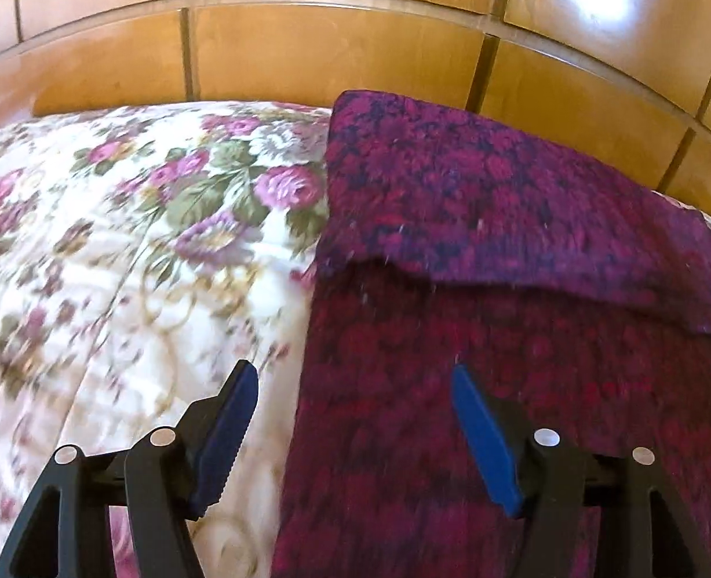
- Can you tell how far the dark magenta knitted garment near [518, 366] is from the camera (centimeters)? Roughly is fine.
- 16 cm
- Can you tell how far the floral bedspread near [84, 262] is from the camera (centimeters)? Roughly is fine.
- 19 cm
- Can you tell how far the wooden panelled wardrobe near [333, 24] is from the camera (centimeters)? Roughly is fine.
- 34 cm
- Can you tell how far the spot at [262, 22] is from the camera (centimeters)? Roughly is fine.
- 34 cm
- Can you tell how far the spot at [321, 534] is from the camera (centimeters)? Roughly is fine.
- 10 cm
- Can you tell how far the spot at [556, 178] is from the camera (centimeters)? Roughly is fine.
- 21 cm
